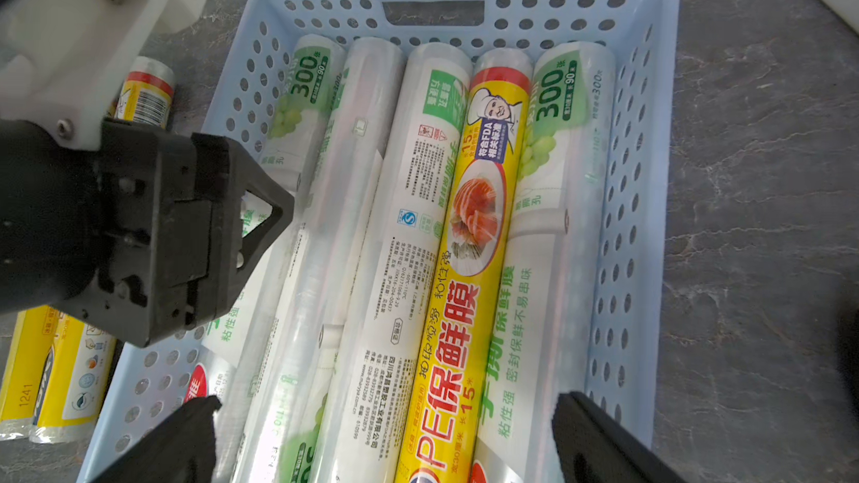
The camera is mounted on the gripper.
> What's the left-right separation from the fingertips to the light-blue basket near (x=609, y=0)?
(1) left: 0.125 m (2) right: 0.125 m
2
> How far forward along the approach axis does the light-blue basket sit relative to the gripper's fingertips?
(1) 0.164 m (2) 1.110 m (3) 0.311 m (4) 0.587 m
1
> To aim at the light-blue basket, must I shift up or down in what my camera sees?
(1) up (2) down
1
